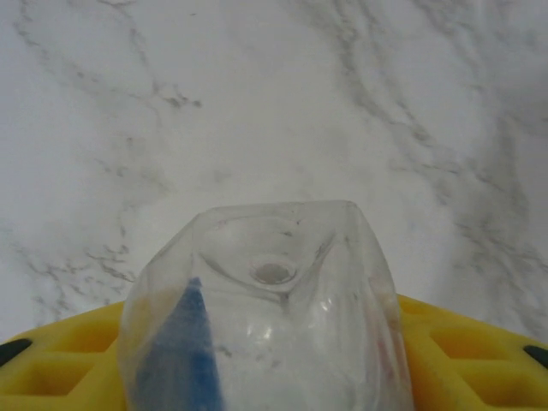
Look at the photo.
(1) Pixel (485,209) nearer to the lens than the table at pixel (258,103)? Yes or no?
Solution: no
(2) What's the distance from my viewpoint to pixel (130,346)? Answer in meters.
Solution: 0.063 m
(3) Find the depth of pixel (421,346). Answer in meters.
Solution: 0.064 m
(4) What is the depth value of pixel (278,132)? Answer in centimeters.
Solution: 17.3 cm
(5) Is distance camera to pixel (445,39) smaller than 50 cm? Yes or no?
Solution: yes
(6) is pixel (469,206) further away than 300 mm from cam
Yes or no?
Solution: no
